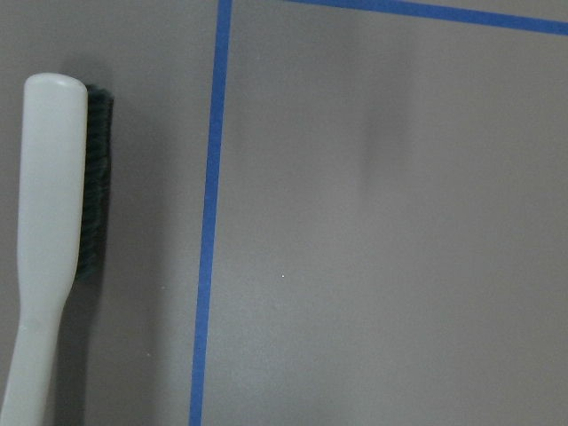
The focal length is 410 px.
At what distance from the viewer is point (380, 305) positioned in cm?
34.1

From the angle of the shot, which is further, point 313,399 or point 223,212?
point 313,399

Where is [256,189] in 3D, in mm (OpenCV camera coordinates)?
(-22, -18, 322)

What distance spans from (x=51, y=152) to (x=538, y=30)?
368mm

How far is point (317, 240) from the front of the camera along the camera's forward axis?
1.085 ft

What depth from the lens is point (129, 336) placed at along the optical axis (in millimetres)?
329

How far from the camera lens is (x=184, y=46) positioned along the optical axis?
0.306 metres

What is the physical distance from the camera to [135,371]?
0.332 metres

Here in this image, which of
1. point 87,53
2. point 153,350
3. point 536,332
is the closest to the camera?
point 87,53

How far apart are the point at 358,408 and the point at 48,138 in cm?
31.5

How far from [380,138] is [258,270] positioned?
5.63 inches

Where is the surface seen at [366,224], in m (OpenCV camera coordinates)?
(0.065, 0.011, 0.332)

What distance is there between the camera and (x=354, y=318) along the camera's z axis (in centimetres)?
34.0

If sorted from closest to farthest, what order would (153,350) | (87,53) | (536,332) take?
(87,53), (153,350), (536,332)

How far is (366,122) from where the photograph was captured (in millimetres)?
322

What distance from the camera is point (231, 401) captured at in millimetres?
341

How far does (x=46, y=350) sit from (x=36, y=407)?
0.119 feet

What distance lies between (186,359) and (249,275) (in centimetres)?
8.7

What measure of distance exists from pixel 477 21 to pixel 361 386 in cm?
30.9

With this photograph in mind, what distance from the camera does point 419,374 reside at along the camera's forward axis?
0.350 meters

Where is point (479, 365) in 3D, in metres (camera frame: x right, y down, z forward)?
(0.168, 0.132, 0.353)

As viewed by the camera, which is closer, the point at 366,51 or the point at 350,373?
the point at 366,51

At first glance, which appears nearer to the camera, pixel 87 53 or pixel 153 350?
pixel 87 53
